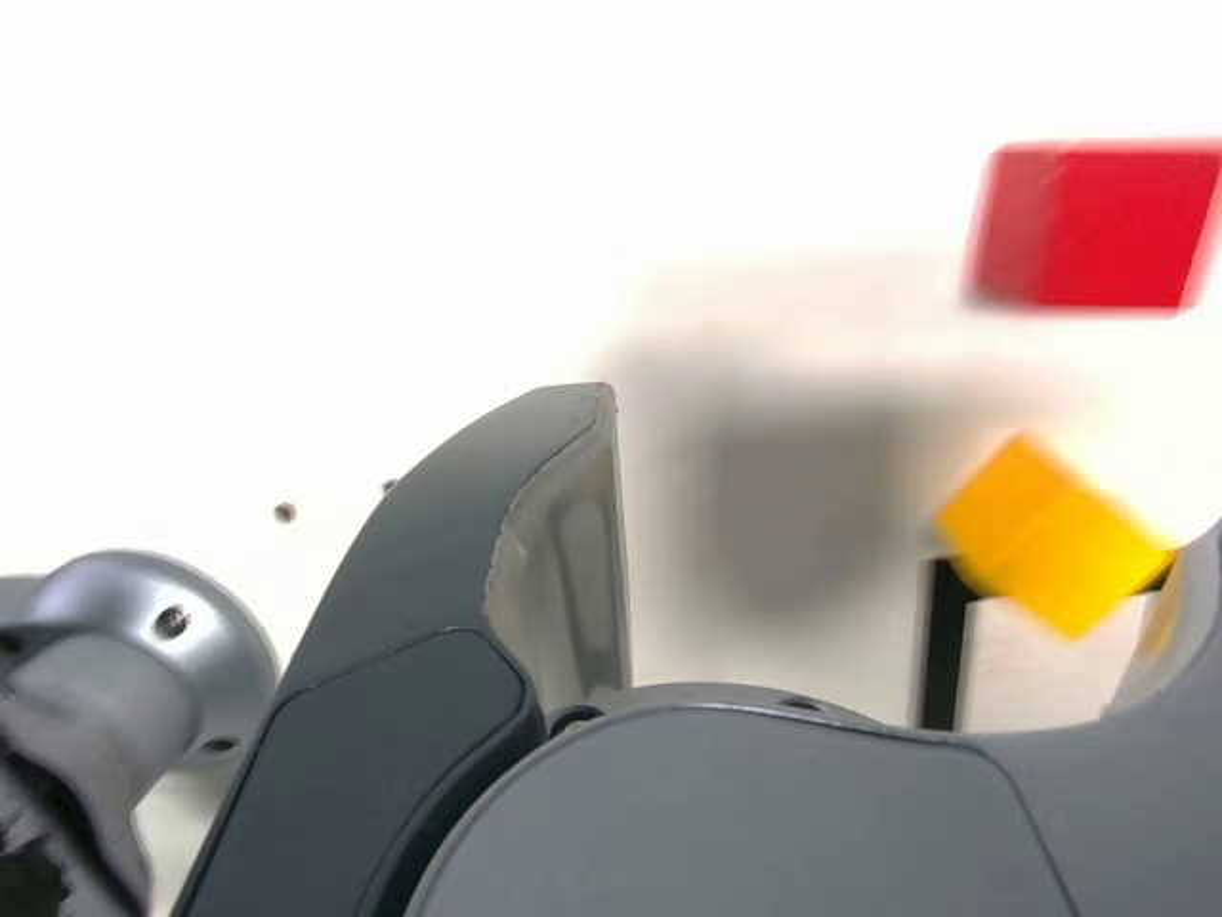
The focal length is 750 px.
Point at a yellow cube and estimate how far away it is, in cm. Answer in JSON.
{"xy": [1049, 532], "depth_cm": 21.1}
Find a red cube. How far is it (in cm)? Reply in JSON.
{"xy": [1096, 224], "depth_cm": 17.8}
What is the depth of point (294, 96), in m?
0.22
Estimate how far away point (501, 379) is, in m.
0.25
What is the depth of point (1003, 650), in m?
0.27
